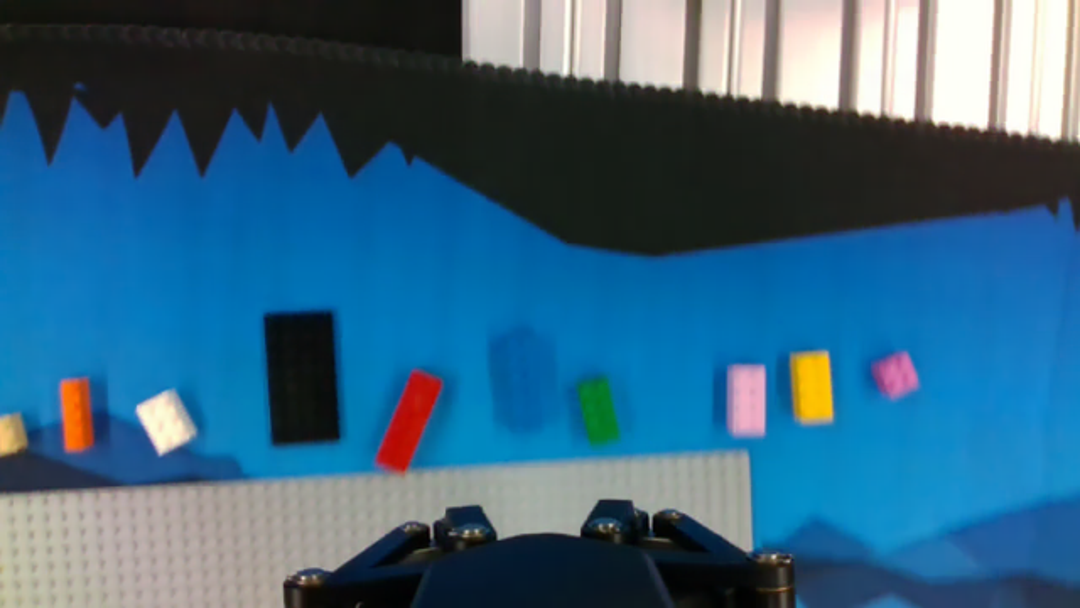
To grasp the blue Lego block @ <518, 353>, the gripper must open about 1.3 in.
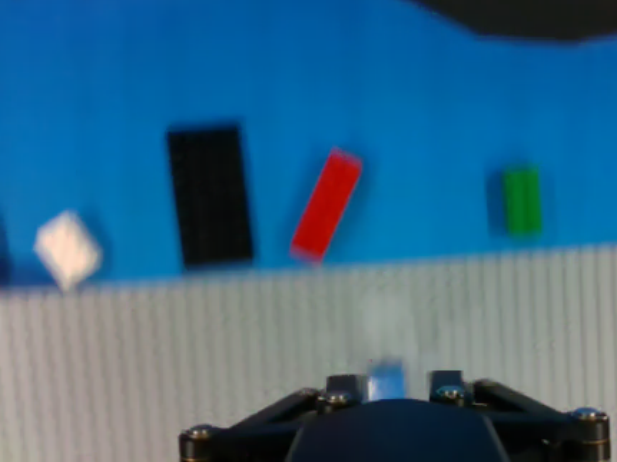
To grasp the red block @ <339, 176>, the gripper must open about 0.7 in.
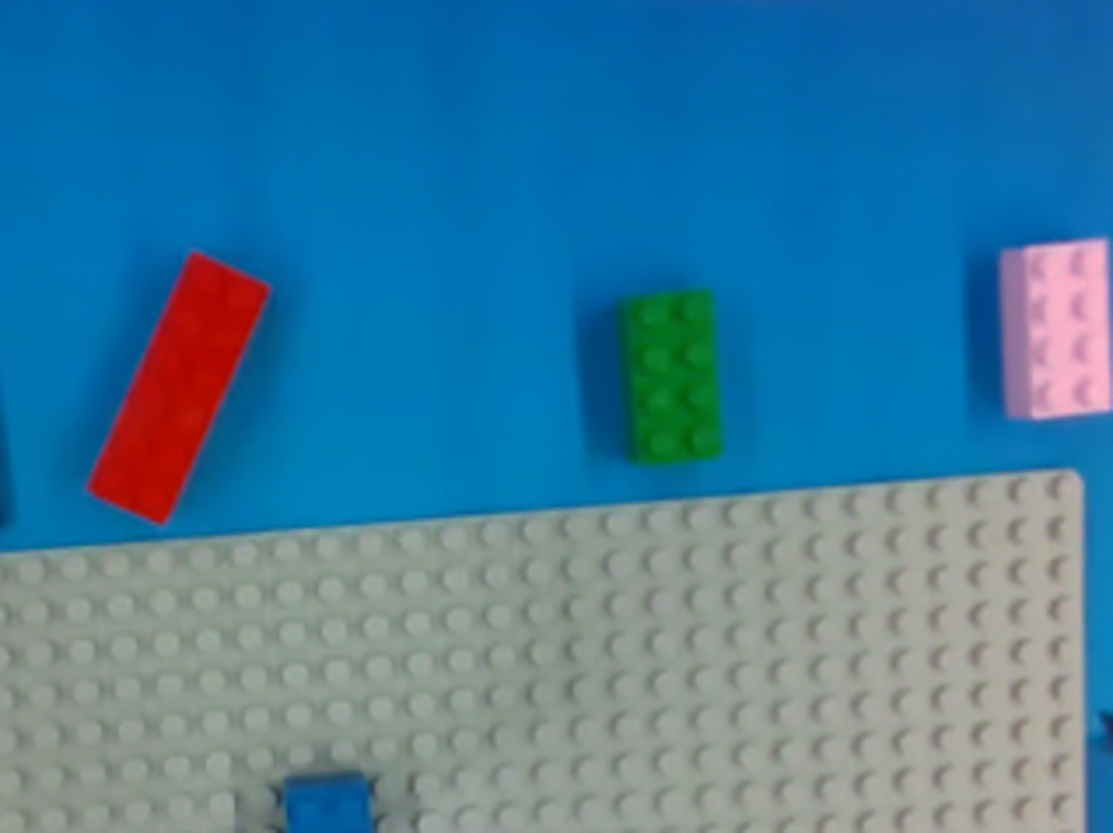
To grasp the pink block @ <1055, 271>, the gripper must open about 0.8 in.
